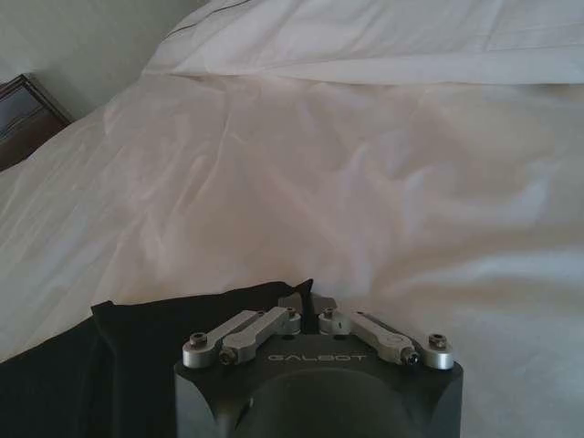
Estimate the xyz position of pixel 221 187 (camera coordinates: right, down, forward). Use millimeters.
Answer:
(-60, -31, 324)

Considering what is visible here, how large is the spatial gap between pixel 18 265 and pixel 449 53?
54.0cm

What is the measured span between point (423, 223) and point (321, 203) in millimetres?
75

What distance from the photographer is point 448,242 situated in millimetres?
190

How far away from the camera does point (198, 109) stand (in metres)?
0.59

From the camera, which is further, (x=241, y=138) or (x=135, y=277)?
(x=241, y=138)

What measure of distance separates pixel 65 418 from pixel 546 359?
27.8 cm

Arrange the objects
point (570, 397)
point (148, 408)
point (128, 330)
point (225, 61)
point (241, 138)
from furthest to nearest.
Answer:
point (225, 61) → point (241, 138) → point (128, 330) → point (148, 408) → point (570, 397)

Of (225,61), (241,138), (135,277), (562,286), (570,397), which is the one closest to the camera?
(570,397)

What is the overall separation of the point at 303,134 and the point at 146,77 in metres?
1.08

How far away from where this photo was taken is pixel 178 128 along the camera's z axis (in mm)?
552

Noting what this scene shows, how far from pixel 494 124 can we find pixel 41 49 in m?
3.38

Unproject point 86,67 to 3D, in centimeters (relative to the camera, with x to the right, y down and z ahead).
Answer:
(-161.1, -123.3, 283.1)

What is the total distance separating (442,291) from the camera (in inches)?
6.85

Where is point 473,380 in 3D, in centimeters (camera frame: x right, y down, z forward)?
(7.5, 6.4, 14.4)

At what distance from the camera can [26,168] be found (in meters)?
1.02

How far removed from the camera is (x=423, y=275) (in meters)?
0.18

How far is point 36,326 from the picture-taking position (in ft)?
1.12

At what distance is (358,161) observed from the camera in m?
0.27

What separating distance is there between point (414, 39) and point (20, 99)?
2840mm

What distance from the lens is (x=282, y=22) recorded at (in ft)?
1.54

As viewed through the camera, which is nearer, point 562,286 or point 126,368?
point 562,286
